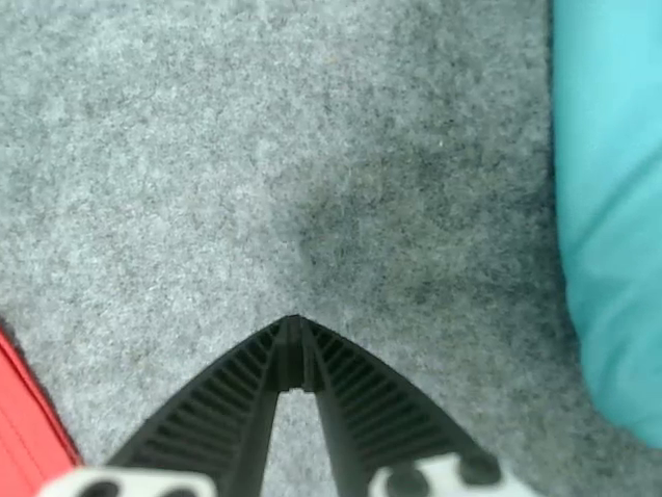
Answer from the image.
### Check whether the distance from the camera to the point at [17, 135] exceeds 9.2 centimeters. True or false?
True

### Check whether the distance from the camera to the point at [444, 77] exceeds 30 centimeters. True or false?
False

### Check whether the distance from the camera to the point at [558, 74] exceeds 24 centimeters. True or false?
False

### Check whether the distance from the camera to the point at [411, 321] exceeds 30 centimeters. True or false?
False

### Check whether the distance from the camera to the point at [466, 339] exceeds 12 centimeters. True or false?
True

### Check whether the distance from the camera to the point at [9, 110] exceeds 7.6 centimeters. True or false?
True

